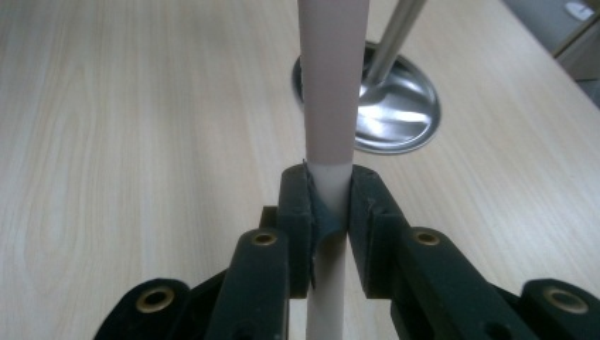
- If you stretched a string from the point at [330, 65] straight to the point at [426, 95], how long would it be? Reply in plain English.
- The distance from the point at [330, 65] to the point at [426, 95] is 249 mm.
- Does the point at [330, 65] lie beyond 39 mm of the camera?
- Yes
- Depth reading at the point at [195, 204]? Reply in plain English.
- The point at [195, 204] has a depth from the camera of 208 mm.
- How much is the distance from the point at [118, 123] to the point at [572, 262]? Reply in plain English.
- A straight line from the point at [118, 123] to the point at [572, 262] would be 361 mm long.
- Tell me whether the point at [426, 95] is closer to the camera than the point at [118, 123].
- No
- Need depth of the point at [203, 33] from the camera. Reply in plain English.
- Looking through the camera, the point at [203, 33] is about 281 mm away.
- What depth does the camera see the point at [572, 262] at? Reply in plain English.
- Looking through the camera, the point at [572, 262] is about 236 mm away.
